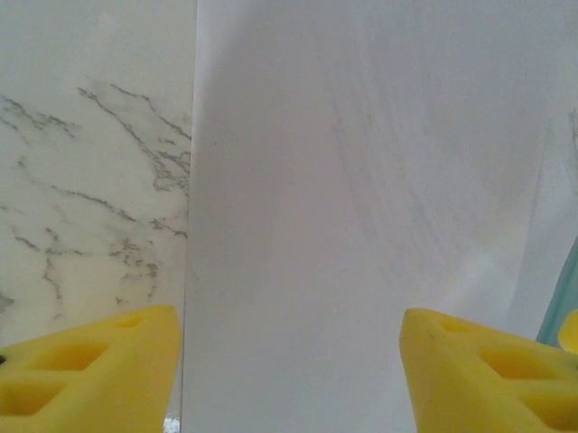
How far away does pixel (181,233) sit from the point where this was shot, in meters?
0.100

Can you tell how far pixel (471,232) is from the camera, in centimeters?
19.7

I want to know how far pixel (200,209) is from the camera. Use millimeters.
102

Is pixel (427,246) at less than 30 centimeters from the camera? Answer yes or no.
yes

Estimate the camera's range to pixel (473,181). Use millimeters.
189

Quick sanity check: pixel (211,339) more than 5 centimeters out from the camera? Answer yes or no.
yes

